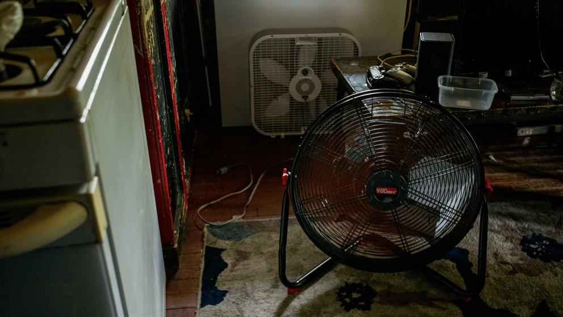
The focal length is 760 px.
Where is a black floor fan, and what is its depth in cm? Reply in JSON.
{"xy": [386, 186], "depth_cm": 226.1}
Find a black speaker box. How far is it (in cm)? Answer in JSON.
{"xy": [433, 61], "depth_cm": 253.2}
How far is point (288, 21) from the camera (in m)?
3.364
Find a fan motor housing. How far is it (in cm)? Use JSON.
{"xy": [386, 190], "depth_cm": 226.3}
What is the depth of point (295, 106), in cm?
339.9
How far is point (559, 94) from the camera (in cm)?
257.3
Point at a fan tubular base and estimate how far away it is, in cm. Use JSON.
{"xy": [426, 269], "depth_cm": 261.3}
